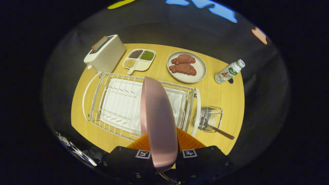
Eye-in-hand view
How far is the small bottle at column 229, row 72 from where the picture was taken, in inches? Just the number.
10.7
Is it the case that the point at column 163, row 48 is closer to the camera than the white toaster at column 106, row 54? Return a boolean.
False
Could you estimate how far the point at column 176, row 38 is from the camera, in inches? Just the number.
15.3
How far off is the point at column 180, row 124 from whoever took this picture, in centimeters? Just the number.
31.5
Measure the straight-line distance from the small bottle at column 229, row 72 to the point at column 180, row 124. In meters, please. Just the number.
0.324
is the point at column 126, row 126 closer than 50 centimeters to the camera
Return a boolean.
True
